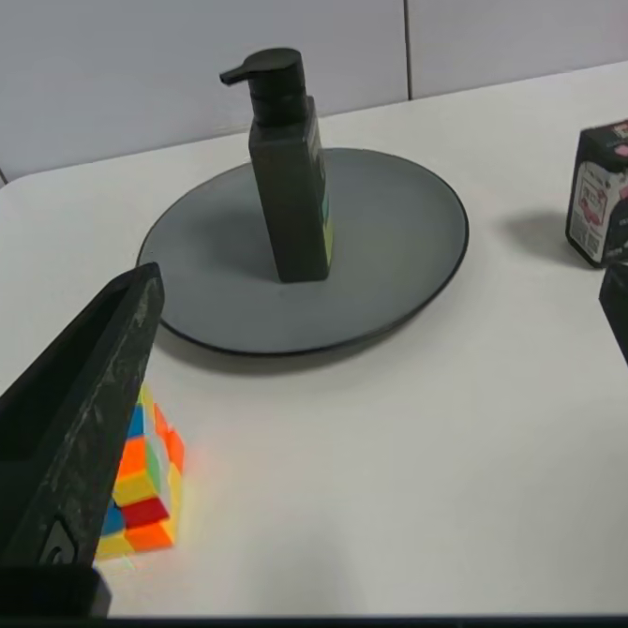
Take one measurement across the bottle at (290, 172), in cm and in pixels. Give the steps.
Actual size ~ 14.4 cm
Opposite edges: (256, 53), (322, 279)
Size in pixels = sqrt((322 - 256)**2 + (279 - 53)**2) = 235 px
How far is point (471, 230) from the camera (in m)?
0.43
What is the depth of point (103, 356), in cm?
9.0
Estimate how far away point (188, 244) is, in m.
0.44
